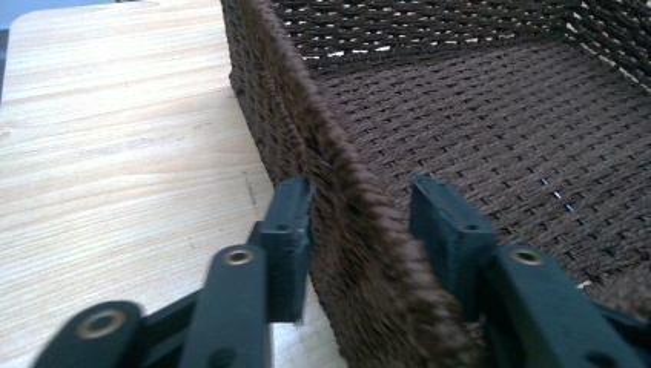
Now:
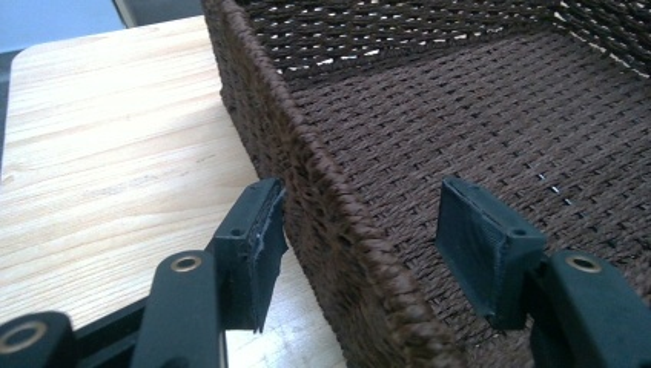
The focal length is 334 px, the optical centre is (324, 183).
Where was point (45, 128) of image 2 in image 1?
[43, 89]
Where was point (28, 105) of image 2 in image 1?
[26, 67]
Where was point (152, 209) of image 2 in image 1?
[148, 169]
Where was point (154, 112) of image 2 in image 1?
[152, 81]
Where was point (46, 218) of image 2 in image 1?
[42, 172]
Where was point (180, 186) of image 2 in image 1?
[176, 149]
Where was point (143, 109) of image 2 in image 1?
[142, 77]
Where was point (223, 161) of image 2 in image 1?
[219, 129]
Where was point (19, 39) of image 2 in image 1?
[11, 17]
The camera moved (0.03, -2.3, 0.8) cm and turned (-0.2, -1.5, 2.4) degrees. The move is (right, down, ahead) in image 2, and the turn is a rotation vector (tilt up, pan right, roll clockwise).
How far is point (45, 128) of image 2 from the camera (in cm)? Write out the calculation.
Match in image 1: (43, 89)
Lens distortion: small
Without the rotation = (43, 89) rotated by (0.2, 1.5, -2.4) degrees = (54, 101)
Parallax in y = 101 - 128 = -27 px
Pixels from centre = 101 - 183 = -82 px
Depth = (focal length · move down - pixels from centre · move ahead) / parallax = (334 · (-2.3) - (-82) · 0.8) / (-27) = (-768.2 - (-65.6)) / (-27) = -702.6 / (-27) = 26.0 cm
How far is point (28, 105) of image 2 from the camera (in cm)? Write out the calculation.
Match in image 1: (26, 67)
Lens distortion: small
Without the rotation = (26, 67) rotated by (0.2, 1.5, -2.4) degrees = (37, 80)
Parallax in y = 80 - 105 = -25 px
Pixels from centre = 80 - 183 = -103 px
Depth = (focal length · move down - pixels from centre · move ahead) / parallax = (334 · (-2.3) - (-103) · 0.8) / (-25) = (-768.2 - (-82.4)) / (-25) = -685.8 / (-25) = 27.4 cm
